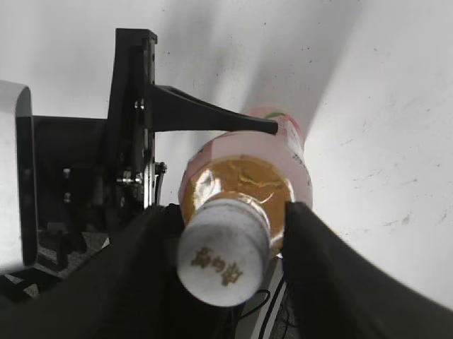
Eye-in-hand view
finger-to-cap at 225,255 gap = 19 millimeters
